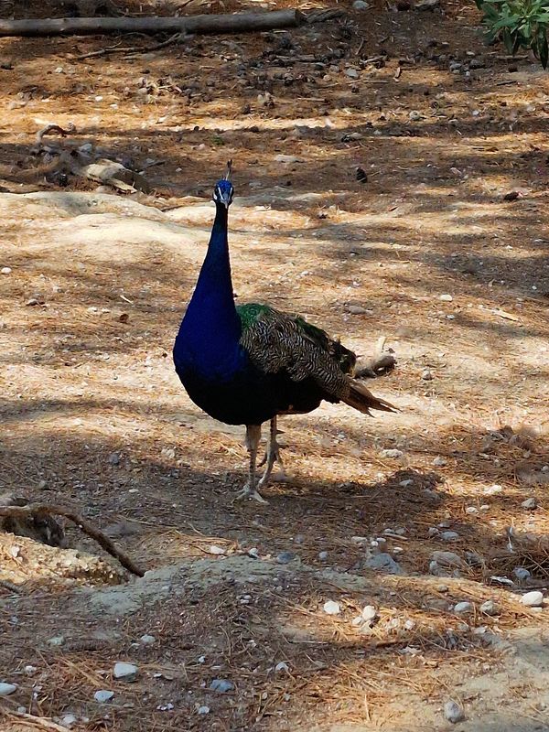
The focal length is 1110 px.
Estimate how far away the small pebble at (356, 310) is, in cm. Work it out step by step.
Edge pixels: (345, 309), (371, 310)
Actual size ≈ 16.6 cm
Size in the image = √((371 - 345)² + (310 - 309)²) = 26 px
Depth = focal length · actual size / size in the image = 1110 · 16.6 / 26 = 708.7 cm
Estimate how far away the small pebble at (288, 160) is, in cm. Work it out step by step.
Edge pixels: (274, 158), (302, 161)
Actual size ≈ 25.8 cm
Size in the image = √((302 - 274)² + (161 - 158)²) = 28 px
Depth = focal length · actual size / size in the image = 1110 · 25.8 / 28 = 1022.8 cm
